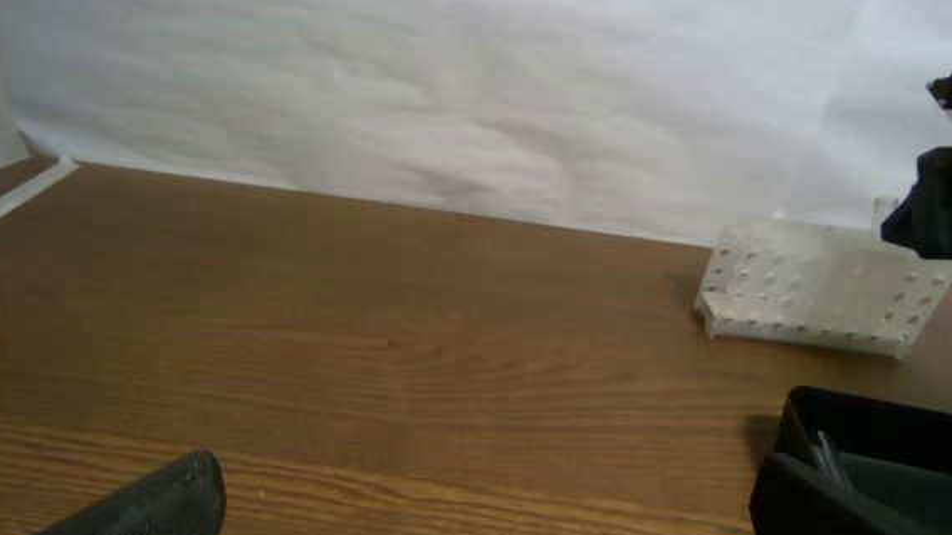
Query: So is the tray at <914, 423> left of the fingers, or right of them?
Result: The side of the gripper that the tray at <914, 423> is on is the right.
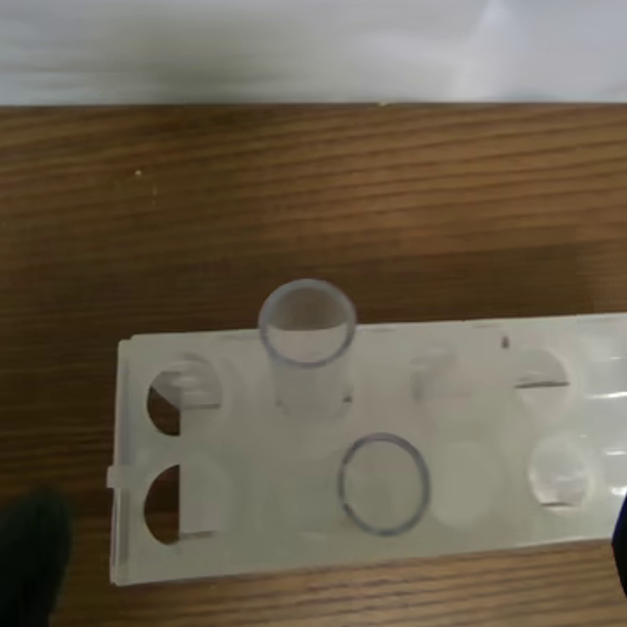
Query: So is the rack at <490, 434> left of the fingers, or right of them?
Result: The side of the gripper that the rack at <490, 434> is on is the right.
